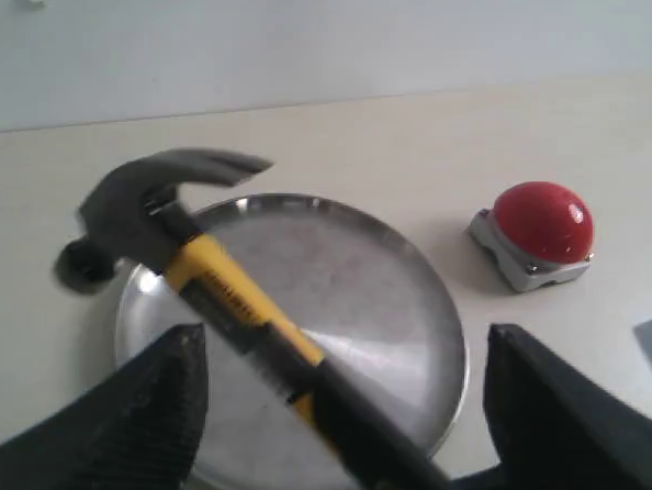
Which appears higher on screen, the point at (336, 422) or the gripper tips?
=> the gripper tips
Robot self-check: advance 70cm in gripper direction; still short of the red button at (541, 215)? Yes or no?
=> no
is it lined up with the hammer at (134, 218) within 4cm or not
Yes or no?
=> no
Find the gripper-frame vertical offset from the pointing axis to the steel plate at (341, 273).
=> down 13.5cm
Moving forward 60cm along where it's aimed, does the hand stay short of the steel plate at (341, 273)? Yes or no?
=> no
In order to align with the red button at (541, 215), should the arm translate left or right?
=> right
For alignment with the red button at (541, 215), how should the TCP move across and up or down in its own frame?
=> right 17.2cm, down 9.3cm
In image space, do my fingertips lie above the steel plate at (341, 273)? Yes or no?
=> no
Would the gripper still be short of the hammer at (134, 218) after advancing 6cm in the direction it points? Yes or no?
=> yes
